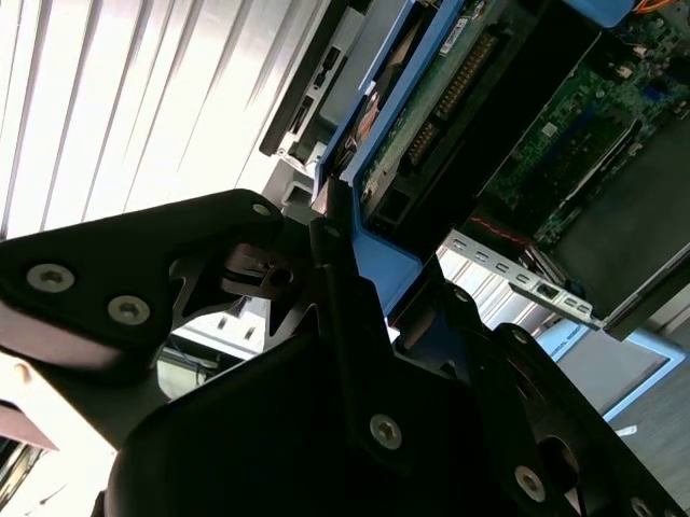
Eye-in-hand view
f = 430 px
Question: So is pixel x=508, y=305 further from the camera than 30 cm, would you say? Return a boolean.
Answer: true

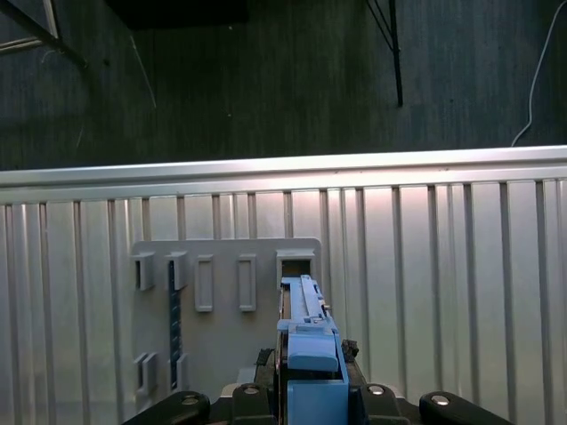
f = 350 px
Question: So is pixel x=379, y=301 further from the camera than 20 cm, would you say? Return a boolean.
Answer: true

